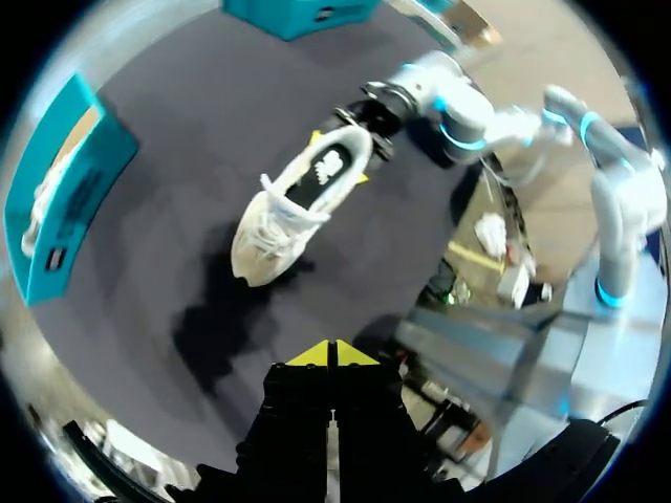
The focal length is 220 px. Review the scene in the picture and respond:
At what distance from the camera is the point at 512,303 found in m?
1.713

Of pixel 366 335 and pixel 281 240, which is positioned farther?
pixel 366 335

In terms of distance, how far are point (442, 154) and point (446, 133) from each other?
129 millimetres

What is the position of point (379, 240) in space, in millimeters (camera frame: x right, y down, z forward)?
(88, -31, 428)

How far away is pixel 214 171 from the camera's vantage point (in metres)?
0.317

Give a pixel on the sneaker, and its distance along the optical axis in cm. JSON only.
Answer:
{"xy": [299, 193], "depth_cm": 33.7}

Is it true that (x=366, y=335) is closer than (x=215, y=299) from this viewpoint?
No

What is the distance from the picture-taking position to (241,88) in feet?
1.036

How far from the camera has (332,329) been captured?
40.3 cm

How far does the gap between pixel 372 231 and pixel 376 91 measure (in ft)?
0.888

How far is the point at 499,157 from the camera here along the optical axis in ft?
5.351

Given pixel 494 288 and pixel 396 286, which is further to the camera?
pixel 494 288

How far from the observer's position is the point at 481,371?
455 mm

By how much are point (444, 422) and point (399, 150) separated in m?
2.470

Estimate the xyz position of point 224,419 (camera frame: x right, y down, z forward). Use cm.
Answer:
(-23.0, 34.5, 33.1)

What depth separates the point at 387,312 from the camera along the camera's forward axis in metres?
0.443

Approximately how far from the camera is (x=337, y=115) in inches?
12.81

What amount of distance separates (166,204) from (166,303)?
0.555 ft
